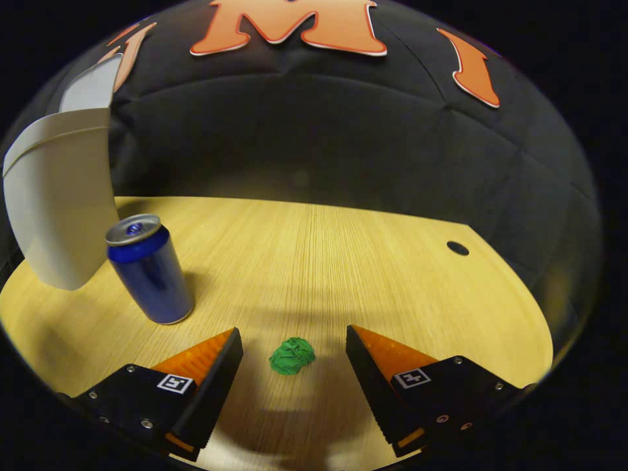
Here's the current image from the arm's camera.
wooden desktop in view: Yes.
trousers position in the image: Not in this picture.
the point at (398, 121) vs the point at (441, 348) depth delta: 17.8 cm.
